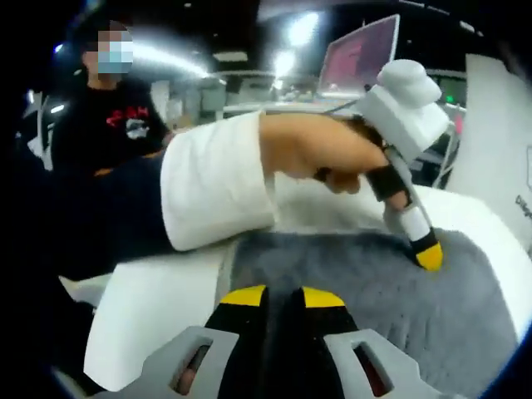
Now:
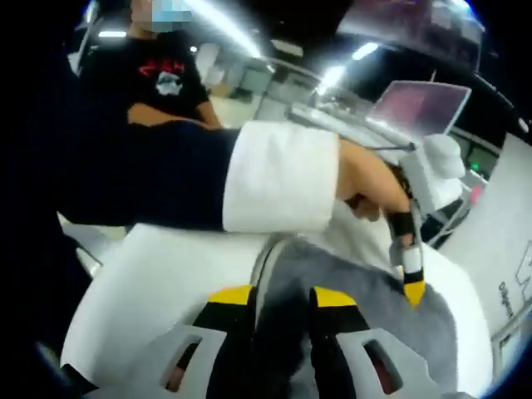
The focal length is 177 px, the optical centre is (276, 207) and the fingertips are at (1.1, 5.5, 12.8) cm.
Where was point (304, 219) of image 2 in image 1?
[241, 217]
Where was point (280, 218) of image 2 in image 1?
[219, 223]
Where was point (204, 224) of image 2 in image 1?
[158, 249]
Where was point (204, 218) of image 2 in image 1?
[155, 243]
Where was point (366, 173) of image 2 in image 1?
[314, 140]
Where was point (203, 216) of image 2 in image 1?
[154, 242]
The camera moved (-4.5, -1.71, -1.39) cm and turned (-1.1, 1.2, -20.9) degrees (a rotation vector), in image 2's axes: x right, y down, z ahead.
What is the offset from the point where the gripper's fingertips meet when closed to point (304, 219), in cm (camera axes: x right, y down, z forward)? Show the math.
Same point in image 1: (241, 217)
Lens distortion: small
Without the rotation = (241, 217) rotated by (1.1, -1.2, 20.9) degrees = (237, 200)
Disparity in x = 237 - 304 = -67 px
Pixels from centre = 237 - 276 = -39 px
Depth = (focal length · move right - pixels from centre · move ahead) / disparity = (177 · (-4.5) - (-39) · (-1.39)) / (-67) = (-796.5 - 54.21) / (-67) = -850.71 / (-67) = 12.7 cm
Right of the camera = (x - centre x) · depth / focal length = (304 - 276) · 12.7 / 177 = 2.0 cm
Down from the camera = (y - centre y) · depth / focal length = (219 - 207) · 12.7 / 177 = 0.9 cm
From the fingertips = (right, down, depth) - fingertips = (2.0, 0.9, 12.7) - (1.1, 5.5, 12.8) = (0.9, -4.6, -0.1) cm
Is that point where the fingertips would close? no
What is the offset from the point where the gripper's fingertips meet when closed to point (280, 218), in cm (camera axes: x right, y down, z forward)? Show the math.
Same point in image 1: (219, 223)
Lens distortion: small
Without the rotation = (219, 223) rotated by (1.1, -1.2, 20.9) degrees = (214, 198)
Disparity in x = 214 - 280 = -66 px
Pixels from centre = 214 - 276 = -62 px
Depth = (focal length · move right - pixels from centre · move ahead) / disparity = (177 · (-4.5) - (-62) · (-1.39)) / (-66) = (-796.5 - 86.18) / (-66) = -882.68 / (-66) = 13.4 cm
Right of the camera = (x - centre x) · depth / focal length = (280 - 276) · 13.4 / 177 = 0.3 cm
Down from the camera = (y - centre y) · depth / focal length = (218 - 207) · 13.4 / 177 = 0.8 cm
From the fingertips = (right, down, depth) - fingertips = (0.3, 0.8, 13.4) - (1.1, 5.5, 12.8) = (-0.8, -4.7, 0.6) cm
Is that point where the fingertips would close? no
